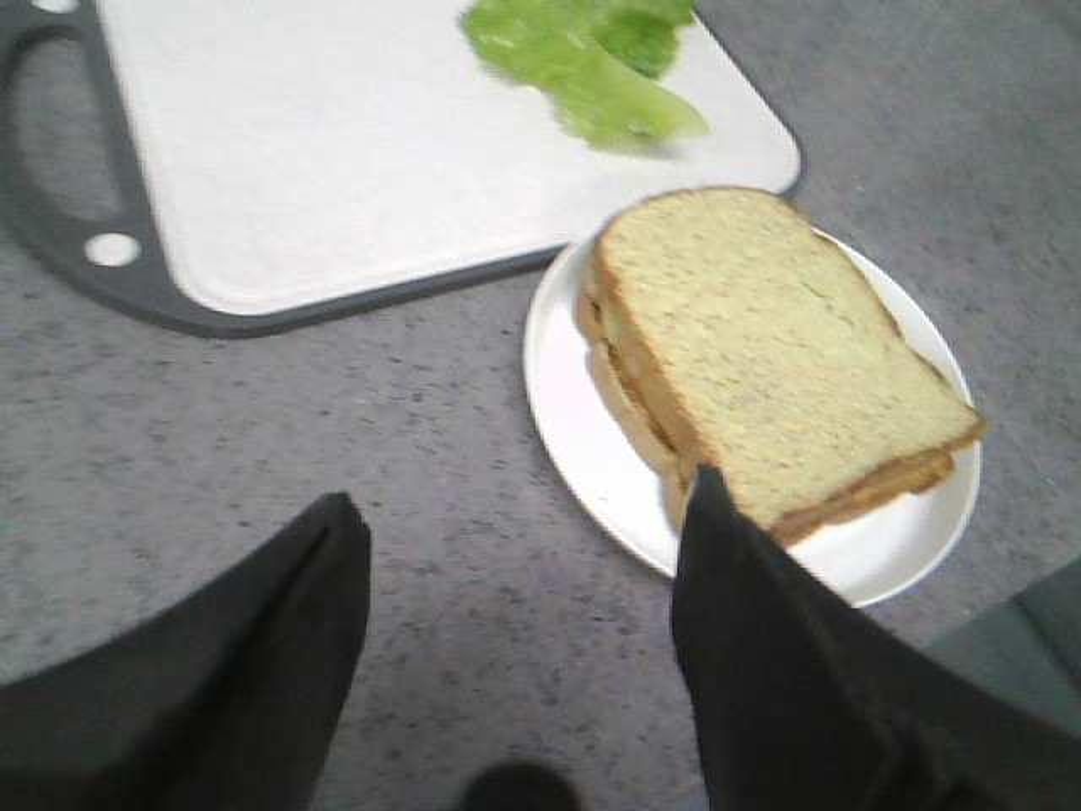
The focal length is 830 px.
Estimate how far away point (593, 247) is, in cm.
31.5
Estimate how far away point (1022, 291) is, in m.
0.409
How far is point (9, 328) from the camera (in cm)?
28.7
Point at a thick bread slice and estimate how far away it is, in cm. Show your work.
Location: (749, 355)
Opposite edges: (614, 217), (863, 511)
Apparent size = √((863 - 614)² + (511 - 217)²) = 385 px
Real size ≈ 14.2 cm
Distance = focal length × real size / apparent size = 830 × 14.2 / 385 = 30.6 cm
